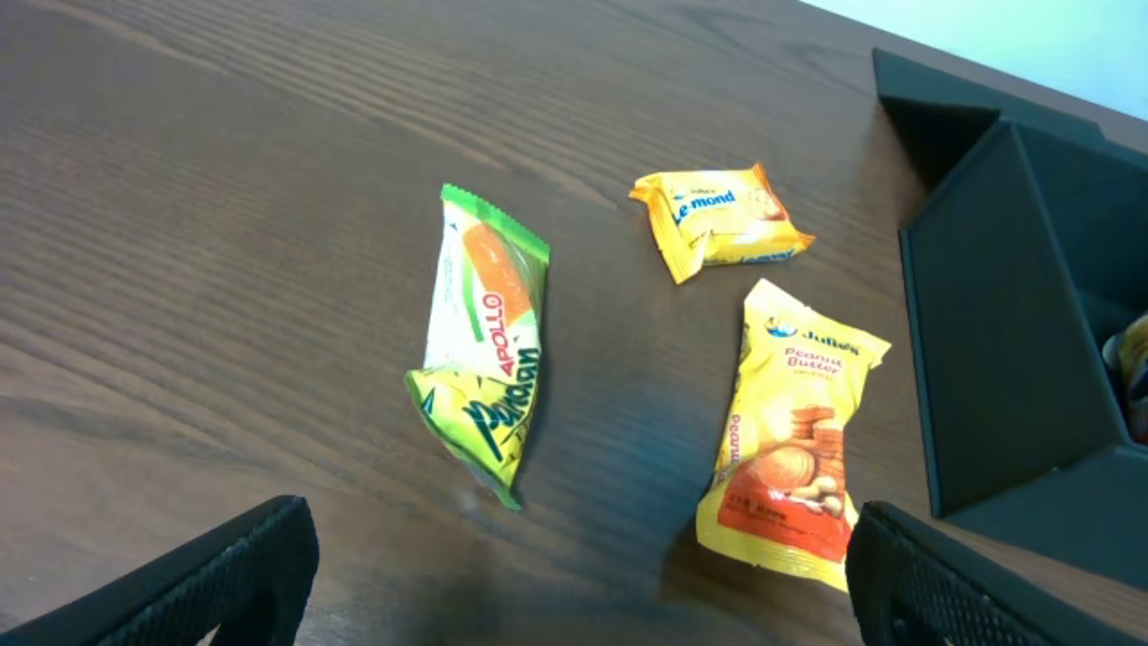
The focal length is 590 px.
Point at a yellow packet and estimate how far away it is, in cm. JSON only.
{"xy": [720, 216], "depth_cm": 28.3}
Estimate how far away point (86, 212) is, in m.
0.241
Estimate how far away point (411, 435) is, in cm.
21.4
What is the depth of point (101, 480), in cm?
18.4
